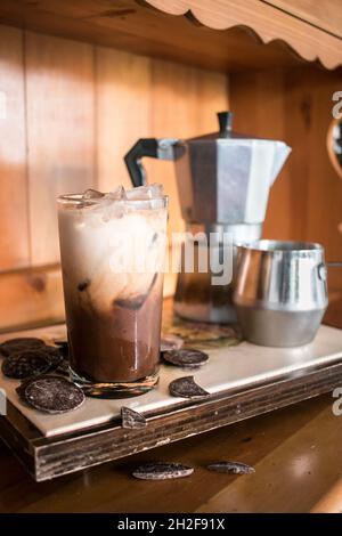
- Distance from the tall glass of iced chocolate coffee near (113, 287) to the stovetop moka pot near (216, 201)? [millimeters]
= 199
- At what distance from the camera does the metal milk pitcher appear? [millimeters]
= 686
- How far is it from the chocolate chip on table near (51, 395) over to the metal milk pitcher near (281, 292)? [millimeters]
= 202
